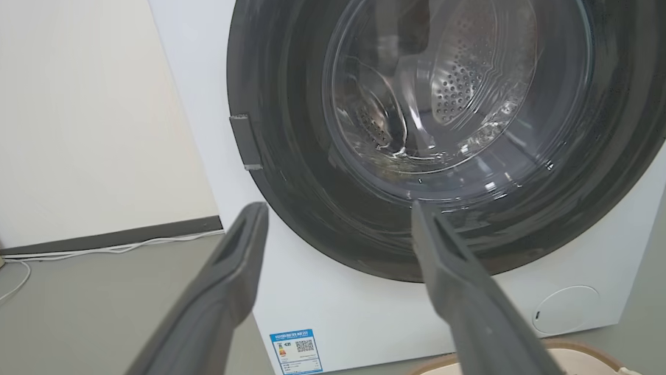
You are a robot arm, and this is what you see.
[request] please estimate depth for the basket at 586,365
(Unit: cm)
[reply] roughly 45.3 centimeters
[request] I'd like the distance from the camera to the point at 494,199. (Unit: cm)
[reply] roughly 45.2 centimeters
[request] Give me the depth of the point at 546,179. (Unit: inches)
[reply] roughly 17.0 inches
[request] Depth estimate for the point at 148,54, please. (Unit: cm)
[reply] roughly 85.1 centimeters
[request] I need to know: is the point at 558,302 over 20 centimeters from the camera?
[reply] yes
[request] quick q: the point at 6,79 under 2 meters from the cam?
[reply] yes
